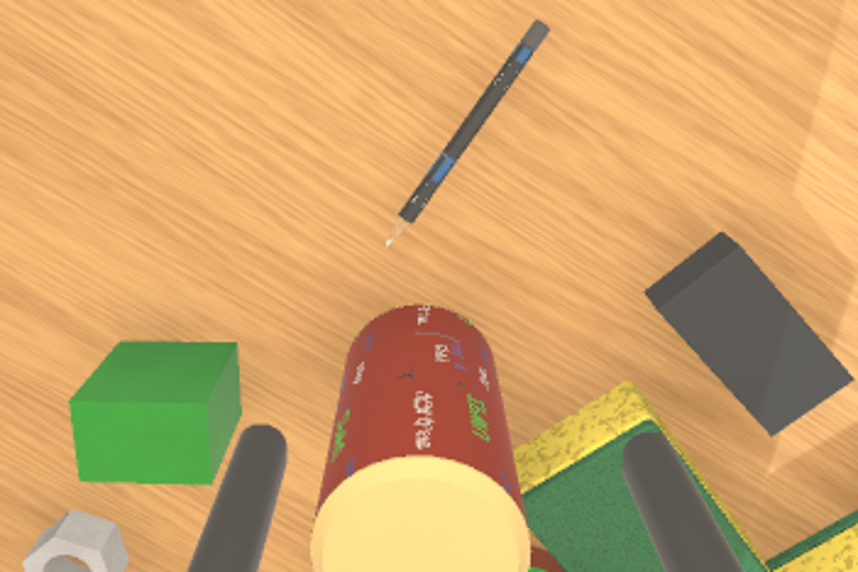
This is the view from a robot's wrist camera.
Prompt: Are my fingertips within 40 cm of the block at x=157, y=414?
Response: yes

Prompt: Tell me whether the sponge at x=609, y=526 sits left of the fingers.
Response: no

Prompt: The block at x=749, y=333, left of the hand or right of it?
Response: right

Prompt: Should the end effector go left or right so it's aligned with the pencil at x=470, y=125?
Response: right

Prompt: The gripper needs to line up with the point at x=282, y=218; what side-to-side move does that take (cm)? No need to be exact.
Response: left: 6 cm

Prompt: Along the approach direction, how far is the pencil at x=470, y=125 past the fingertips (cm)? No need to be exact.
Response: approximately 20 cm

